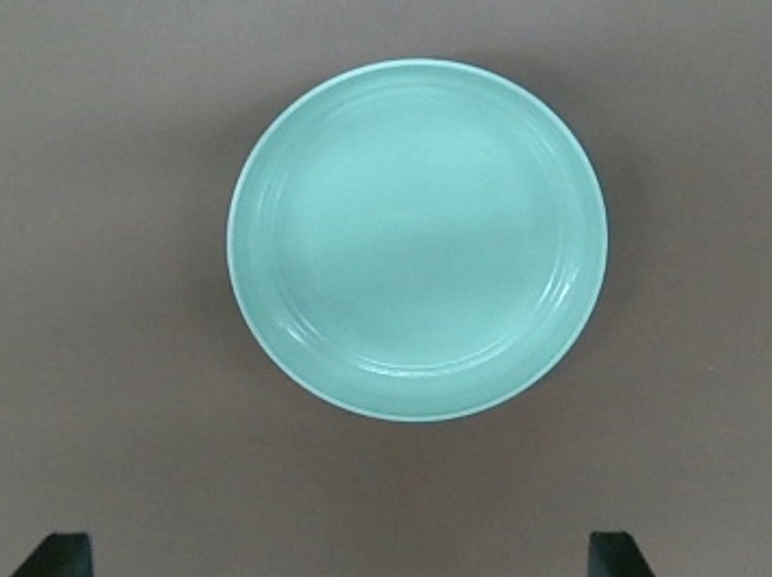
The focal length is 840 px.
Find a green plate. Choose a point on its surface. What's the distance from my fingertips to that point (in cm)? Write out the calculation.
Where the fingertips would meet: pixel (343, 550), depth ≈ 16.4 cm
Green plate: pixel (416, 234), depth ≈ 45.4 cm
Ahead = object depth − fingertip depth = 45.4 − 16.4 = 29.0 cm
Right of the fingertips ≈ 2.1 cm
Down from the fingertips ≈ -6.2 cm
Total distance = √(ahead² + right² + down²) = √(29.0² + 2.1² + (-6.2)²) = 29.7 cm
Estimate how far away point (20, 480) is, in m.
0.499
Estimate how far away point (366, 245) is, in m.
0.455
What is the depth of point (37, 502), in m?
0.504
